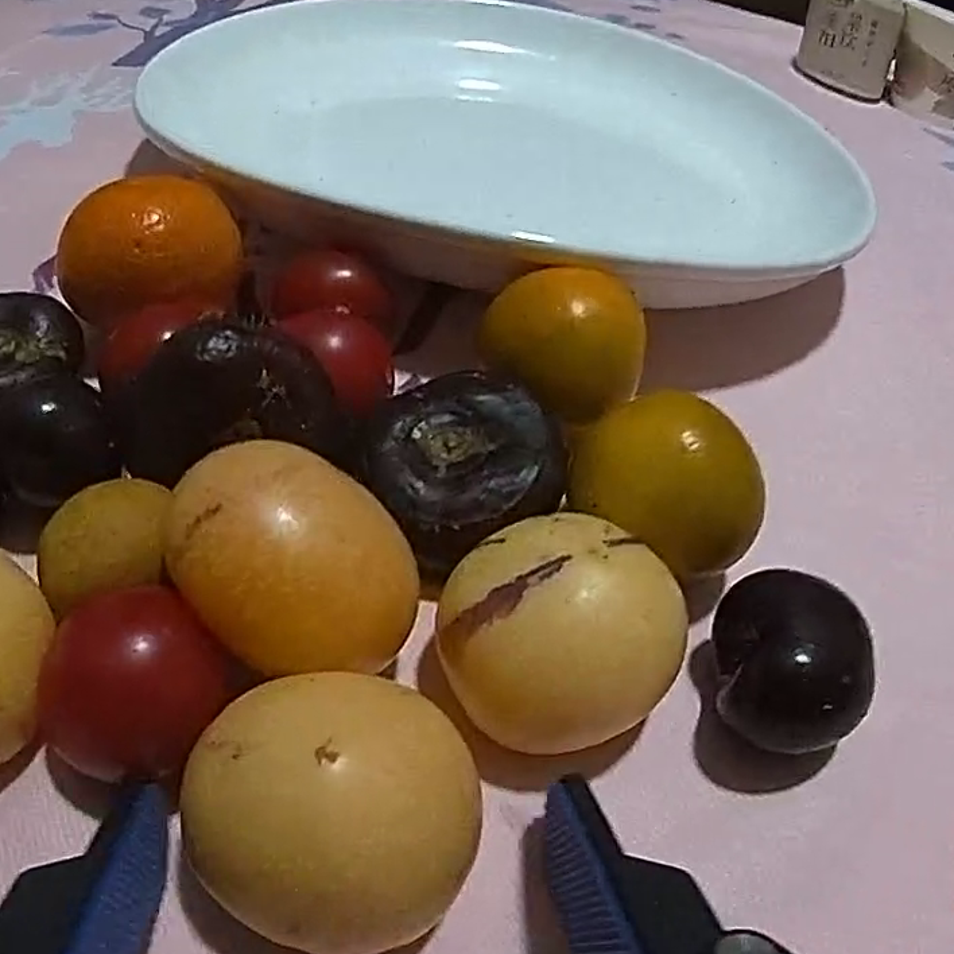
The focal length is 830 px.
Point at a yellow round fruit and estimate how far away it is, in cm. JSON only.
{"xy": [326, 792], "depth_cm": 9.6}
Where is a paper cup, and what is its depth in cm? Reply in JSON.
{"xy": [941, 45], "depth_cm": 35.8}
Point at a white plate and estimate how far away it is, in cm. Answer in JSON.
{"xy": [476, 142], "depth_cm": 27.1}
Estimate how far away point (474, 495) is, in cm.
14.6
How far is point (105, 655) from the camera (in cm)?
11.7
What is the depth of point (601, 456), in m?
0.145
